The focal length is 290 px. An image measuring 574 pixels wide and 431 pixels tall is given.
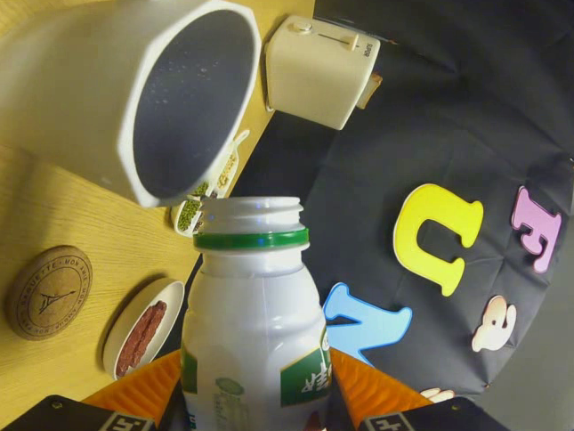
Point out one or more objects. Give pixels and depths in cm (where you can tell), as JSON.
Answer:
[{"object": "round cork coaster", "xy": [48, 292], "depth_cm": 15.3}, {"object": "white plastic bottle", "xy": [254, 329], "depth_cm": 8.2}, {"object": "cream toaster", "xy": [319, 69], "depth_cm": 35.4}, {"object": "small white dish", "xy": [143, 328]}, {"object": "large white cup", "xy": [121, 89]}]

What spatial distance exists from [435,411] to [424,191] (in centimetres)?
71.4

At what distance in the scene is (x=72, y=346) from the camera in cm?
20.6

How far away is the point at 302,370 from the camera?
0.084 meters

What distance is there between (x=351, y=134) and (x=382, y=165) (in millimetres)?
116

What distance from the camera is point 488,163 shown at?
0.705 m

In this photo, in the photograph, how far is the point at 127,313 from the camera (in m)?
0.272

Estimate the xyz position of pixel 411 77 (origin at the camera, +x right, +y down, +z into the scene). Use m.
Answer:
(0.375, -0.466, 0.715)

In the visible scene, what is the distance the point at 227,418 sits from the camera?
0.078 m

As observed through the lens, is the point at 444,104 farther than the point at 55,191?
Yes

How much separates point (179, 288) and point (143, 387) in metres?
0.332

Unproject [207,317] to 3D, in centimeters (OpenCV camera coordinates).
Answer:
(-2.5, 3.8, 8.6)

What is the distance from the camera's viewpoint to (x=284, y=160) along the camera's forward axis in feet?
2.266

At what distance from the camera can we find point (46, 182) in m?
0.134

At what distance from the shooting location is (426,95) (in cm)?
71.2

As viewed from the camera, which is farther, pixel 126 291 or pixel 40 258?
pixel 126 291

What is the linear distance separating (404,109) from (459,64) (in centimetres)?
29.9

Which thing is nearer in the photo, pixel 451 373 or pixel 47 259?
pixel 47 259
